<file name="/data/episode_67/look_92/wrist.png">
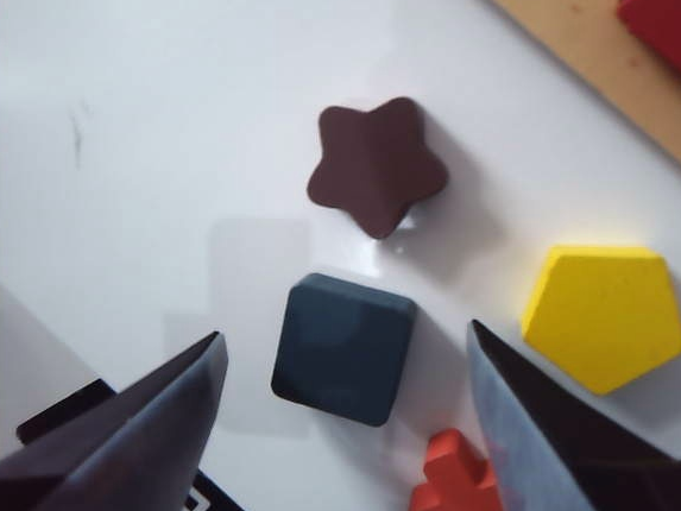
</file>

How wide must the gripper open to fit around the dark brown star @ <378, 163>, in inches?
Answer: Approximately 1.3 inches.
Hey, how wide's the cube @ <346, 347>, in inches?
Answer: I'd put it at 1.3 inches.
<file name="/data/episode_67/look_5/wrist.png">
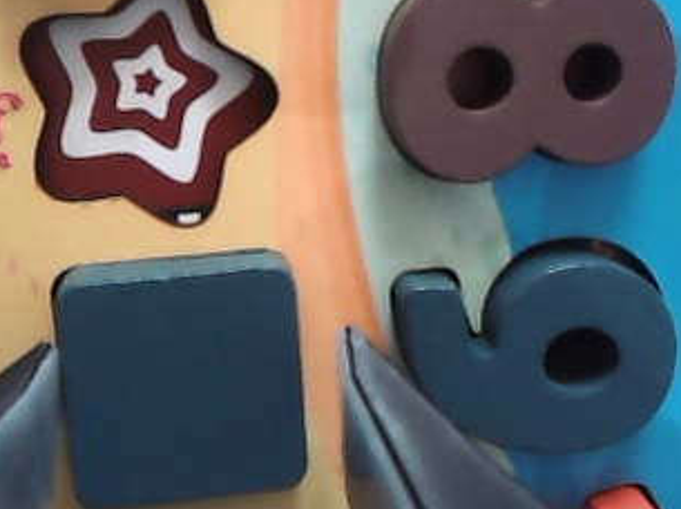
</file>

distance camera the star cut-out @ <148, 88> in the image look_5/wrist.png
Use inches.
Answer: 5.6 inches, roughly.
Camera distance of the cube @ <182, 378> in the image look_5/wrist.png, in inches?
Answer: It's about 5.2 inches away.
